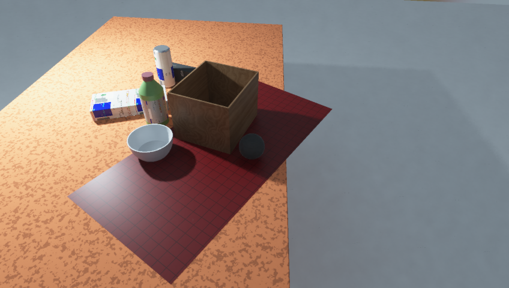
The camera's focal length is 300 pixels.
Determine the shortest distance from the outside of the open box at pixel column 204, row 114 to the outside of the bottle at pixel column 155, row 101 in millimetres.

58

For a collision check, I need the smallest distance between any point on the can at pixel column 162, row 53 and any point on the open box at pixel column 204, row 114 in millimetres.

160

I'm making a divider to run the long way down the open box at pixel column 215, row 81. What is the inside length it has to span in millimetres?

188

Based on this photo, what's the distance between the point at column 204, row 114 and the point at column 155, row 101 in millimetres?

171

